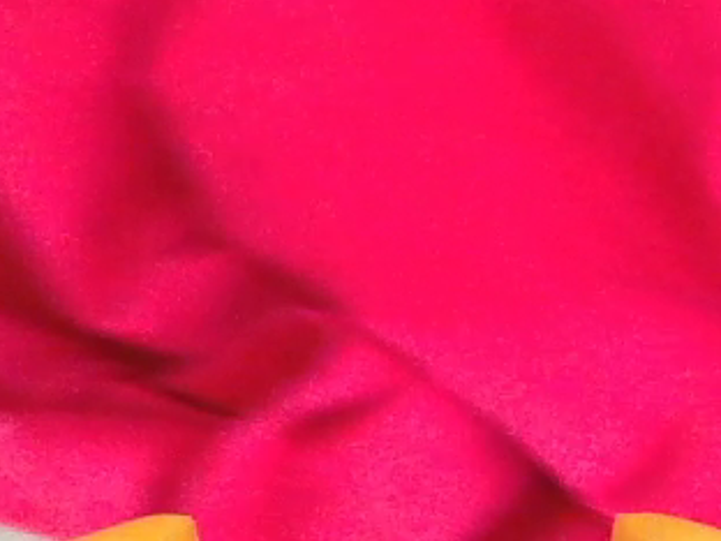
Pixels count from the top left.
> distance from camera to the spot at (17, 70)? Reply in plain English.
Close to 16.8 centimeters.
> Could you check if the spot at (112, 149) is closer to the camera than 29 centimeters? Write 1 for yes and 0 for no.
1
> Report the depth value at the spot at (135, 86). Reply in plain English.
Estimated at 17.1 centimeters.
